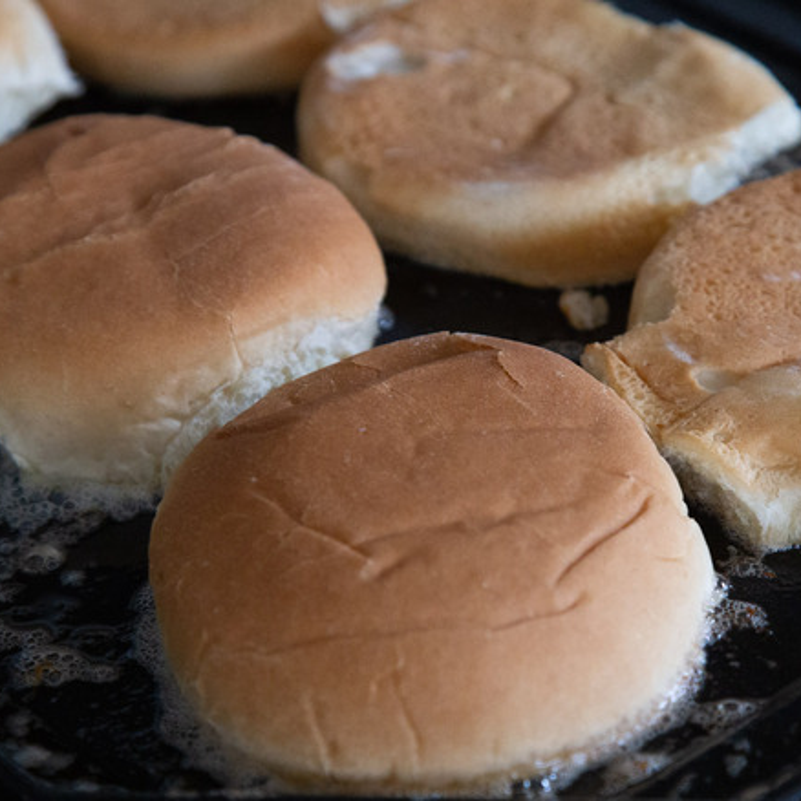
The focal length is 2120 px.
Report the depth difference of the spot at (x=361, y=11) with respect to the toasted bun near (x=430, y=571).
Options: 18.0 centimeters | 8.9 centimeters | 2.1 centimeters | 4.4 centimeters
18.0 centimeters
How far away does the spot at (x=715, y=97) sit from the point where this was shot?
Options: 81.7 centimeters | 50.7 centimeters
50.7 centimeters
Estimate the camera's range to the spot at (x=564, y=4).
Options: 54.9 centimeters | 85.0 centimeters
54.9 centimeters
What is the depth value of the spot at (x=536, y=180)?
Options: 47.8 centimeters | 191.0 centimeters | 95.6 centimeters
47.8 centimeters
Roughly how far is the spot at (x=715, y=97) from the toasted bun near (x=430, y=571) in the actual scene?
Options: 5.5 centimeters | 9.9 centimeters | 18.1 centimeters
18.1 centimeters
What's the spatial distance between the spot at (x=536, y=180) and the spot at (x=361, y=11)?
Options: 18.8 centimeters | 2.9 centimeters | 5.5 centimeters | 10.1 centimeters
10.1 centimeters
